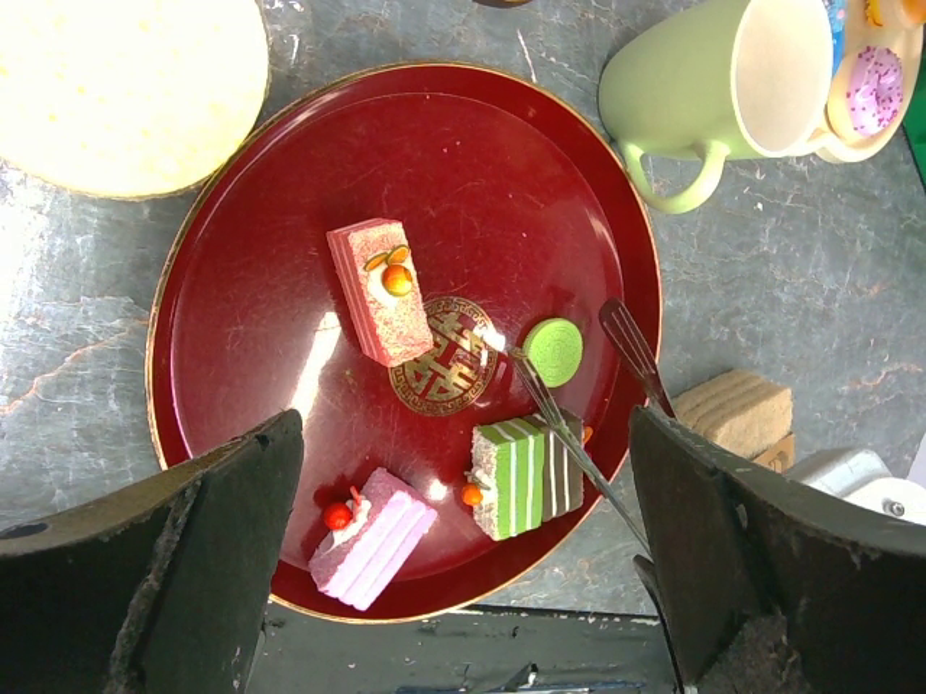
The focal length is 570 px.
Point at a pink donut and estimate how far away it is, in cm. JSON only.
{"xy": [876, 83], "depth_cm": 43.7}
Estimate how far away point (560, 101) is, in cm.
29.8
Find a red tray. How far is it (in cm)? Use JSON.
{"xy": [518, 208], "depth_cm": 32.9}
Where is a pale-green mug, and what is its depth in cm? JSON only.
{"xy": [725, 80], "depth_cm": 26.0}
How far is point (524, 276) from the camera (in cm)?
34.1
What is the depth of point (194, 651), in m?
0.092
